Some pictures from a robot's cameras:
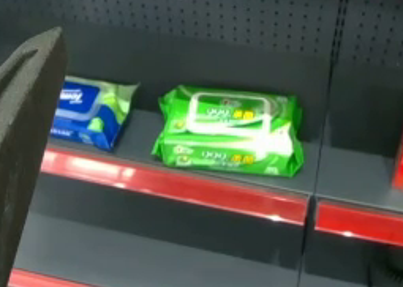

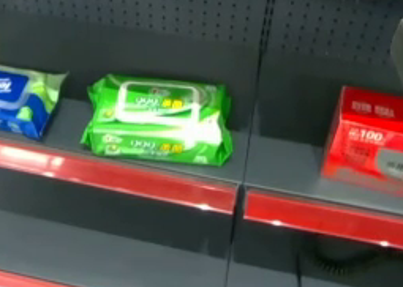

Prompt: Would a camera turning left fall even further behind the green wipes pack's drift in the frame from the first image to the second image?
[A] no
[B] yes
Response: A

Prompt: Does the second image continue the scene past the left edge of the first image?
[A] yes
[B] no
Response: B

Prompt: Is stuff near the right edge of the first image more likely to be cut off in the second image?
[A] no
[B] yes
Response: A

